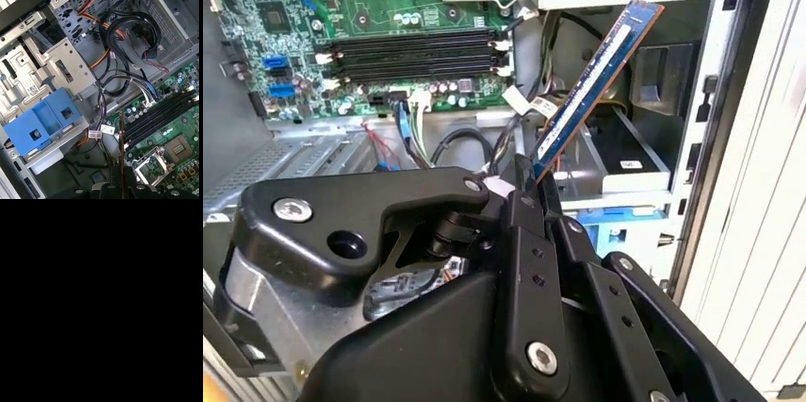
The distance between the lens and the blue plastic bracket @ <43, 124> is 215 mm.
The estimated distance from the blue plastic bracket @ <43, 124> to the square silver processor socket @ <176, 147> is 250 mm.
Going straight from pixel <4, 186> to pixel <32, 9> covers 336 mm.
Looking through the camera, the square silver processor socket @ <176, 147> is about 352 mm away.
